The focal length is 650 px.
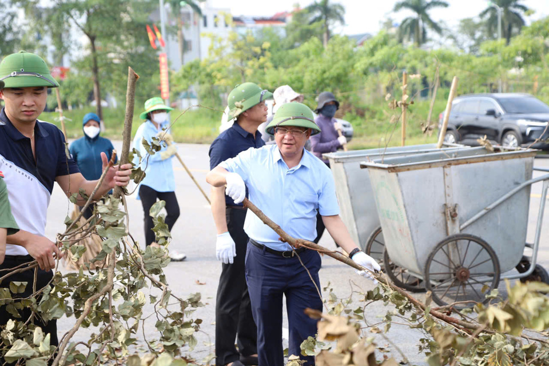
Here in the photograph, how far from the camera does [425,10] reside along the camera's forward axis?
59.0 meters

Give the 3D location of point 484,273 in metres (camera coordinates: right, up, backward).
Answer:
(1.78, -0.77, -5.47)

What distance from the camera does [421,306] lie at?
3107mm

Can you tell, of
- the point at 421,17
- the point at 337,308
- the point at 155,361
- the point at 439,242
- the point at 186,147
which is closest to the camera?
the point at 155,361

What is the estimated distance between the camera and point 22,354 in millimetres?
2502

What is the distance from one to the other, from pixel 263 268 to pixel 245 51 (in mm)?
28971

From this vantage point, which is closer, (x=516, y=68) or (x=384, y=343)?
(x=384, y=343)

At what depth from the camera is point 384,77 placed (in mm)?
27688

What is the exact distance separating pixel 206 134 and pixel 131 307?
85.6ft

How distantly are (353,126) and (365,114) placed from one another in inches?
61.1

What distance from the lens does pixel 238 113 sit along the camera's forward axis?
12.8 ft

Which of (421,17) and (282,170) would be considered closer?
(282,170)

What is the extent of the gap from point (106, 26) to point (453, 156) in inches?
1474

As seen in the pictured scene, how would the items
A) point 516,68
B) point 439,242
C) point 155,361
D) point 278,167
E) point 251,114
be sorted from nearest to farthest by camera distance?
point 155,361 < point 278,167 < point 251,114 < point 439,242 < point 516,68

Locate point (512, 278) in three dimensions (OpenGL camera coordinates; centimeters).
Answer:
(218, -88, -591)

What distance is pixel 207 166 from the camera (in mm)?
16734

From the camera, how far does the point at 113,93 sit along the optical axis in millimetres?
45500

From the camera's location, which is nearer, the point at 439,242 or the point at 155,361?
the point at 155,361

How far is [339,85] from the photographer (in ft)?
83.9

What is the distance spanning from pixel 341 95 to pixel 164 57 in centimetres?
1028

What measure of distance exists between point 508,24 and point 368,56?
37692 millimetres

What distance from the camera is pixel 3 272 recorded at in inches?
122

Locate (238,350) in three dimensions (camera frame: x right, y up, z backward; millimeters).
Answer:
(-260, -1199, -4625)
